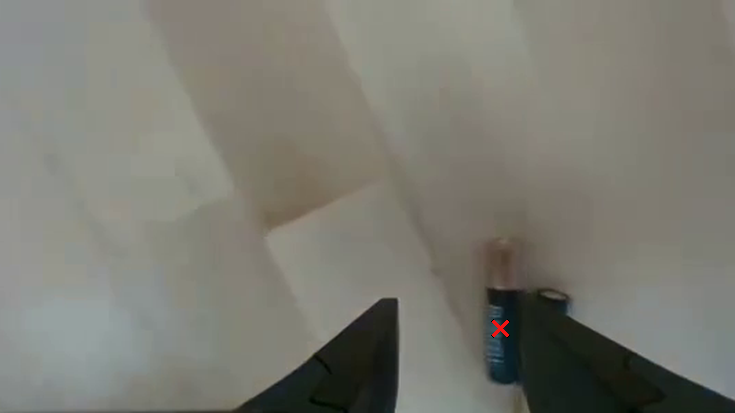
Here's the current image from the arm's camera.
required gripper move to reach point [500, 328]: Right by 1.6 centimeters, down by 1.8 centimeters, forward by 2.9 centimeters.
